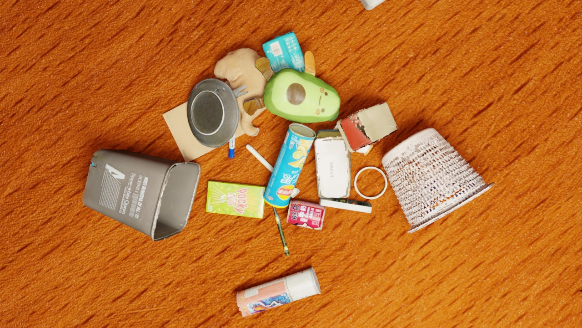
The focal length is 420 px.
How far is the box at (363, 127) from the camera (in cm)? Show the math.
Opposite edges: (342, 137), (391, 113)
Real size across the view: about 13.3 cm
Size in the image = sqrt((391 - 342)^2 + (137 - 113)^2) = 55 px
Depth = focal length * real size / size in the image = 420 * 13.3 / 55 = 101.6 cm
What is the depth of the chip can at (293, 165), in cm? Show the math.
Opposite edges: (304, 125), (272, 206)
Real size across the view: about 21.8 cm
Size in the image = sqrt((304 - 272)^2 + (206 - 125)^2) = 87 px
Depth = focal length * real size / size in the image = 420 * 21.8 / 87 = 105.2 cm
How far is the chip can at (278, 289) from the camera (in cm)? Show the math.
Opposite edges: (237, 305), (317, 279)
Real size across the view: about 22.4 cm
Size in the image = sqrt((317 - 237)^2 + (305 - 279)^2) = 84 px
Depth = focal length * real size / size in the image = 420 * 22.4 / 84 = 112.0 cm
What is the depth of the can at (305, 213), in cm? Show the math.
Opposite edges: (288, 211), (324, 218)
Real size across the view: about 9.6 cm
Size in the image = sqrt((324 - 288)^2 + (218 - 211)^2) = 37 px
Depth = focal length * real size / size in the image = 420 * 9.6 / 37 = 109.0 cm
